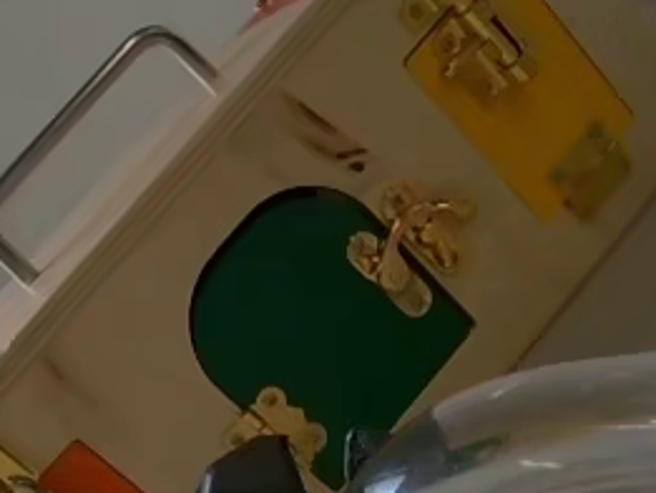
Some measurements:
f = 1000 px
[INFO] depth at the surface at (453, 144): 30.0cm
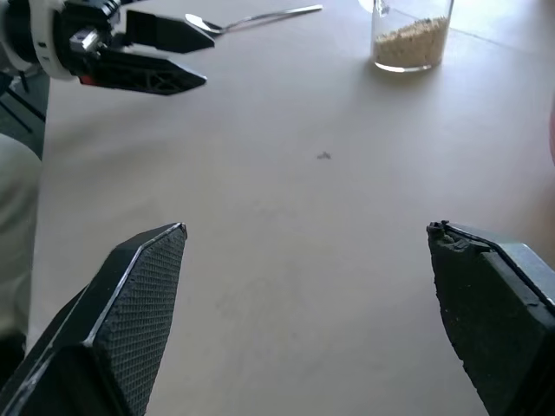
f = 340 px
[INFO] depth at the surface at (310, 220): 18.4cm
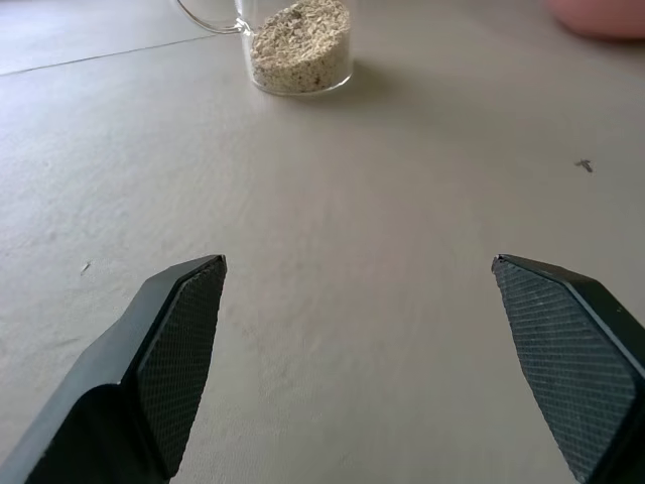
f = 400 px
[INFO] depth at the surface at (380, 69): 23.4cm
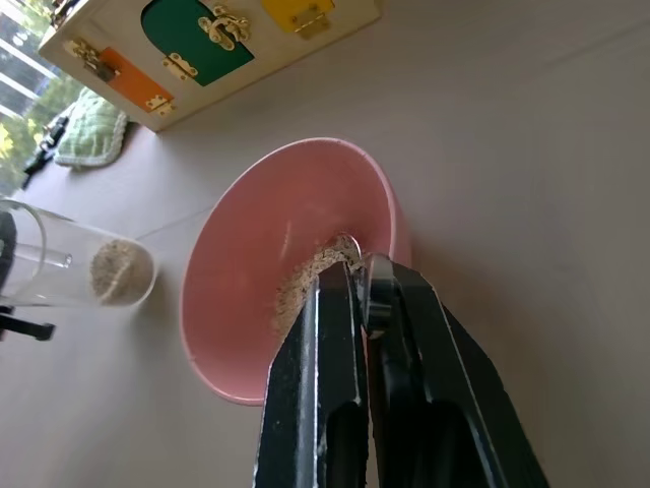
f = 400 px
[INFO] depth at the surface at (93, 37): 34.1cm
